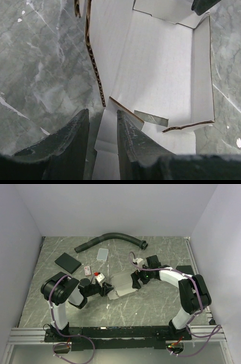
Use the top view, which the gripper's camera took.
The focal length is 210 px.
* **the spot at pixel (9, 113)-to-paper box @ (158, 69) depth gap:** 4.6 centimeters
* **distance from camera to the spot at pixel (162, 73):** 19.5 centimeters
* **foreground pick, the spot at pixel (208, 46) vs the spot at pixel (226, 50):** the spot at pixel (208, 46)
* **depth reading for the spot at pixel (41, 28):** 19.2 centimeters
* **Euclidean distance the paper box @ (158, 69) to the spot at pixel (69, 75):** 8.2 centimeters
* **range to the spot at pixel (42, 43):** 18.5 centimeters
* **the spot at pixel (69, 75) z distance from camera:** 17.6 centimeters
